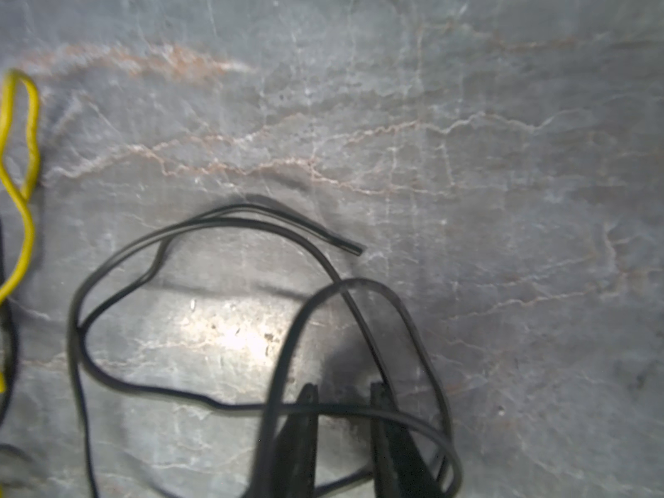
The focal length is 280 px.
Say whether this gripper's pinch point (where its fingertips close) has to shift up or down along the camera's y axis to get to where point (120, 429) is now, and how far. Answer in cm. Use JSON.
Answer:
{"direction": "down", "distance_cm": 2.0}

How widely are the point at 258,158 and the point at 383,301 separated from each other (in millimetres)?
63

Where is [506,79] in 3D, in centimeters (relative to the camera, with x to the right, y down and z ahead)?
(5.5, -5.0, 8.3)

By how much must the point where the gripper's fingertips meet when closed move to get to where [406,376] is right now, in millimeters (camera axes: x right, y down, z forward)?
(23, -6, 2)

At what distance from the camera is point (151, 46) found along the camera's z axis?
100mm

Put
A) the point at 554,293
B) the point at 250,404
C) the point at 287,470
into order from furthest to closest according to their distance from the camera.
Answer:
1. the point at 250,404
2. the point at 554,293
3. the point at 287,470

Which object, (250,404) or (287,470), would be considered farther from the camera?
(250,404)

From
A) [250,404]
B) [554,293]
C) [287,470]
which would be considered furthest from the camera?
[250,404]

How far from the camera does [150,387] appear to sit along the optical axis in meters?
0.114

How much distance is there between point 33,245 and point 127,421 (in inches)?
2.95

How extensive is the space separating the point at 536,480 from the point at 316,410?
0.078 meters

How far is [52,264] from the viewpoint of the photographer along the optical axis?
4.54 inches

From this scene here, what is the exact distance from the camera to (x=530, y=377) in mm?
91

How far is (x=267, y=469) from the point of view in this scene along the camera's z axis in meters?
0.064

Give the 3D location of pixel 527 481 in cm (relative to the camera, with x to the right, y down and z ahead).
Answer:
(6.7, 7.4, 9.5)

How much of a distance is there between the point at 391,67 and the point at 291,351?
0.318 ft

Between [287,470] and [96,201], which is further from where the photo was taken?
[96,201]

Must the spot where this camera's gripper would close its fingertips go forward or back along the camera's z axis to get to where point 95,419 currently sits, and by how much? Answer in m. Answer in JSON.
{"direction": "forward", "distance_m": 0.023}

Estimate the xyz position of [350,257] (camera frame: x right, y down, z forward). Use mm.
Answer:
(7, 3, 96)

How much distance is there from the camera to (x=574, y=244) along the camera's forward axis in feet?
0.279

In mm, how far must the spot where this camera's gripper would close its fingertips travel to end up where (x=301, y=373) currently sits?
17

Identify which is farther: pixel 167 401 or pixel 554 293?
pixel 167 401

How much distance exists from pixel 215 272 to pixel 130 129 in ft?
0.190

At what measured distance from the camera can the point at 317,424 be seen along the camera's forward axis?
9.9 centimetres

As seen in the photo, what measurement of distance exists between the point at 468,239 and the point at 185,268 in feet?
0.331

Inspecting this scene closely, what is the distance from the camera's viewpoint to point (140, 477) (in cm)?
11.9

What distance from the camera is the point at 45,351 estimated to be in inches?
4.72
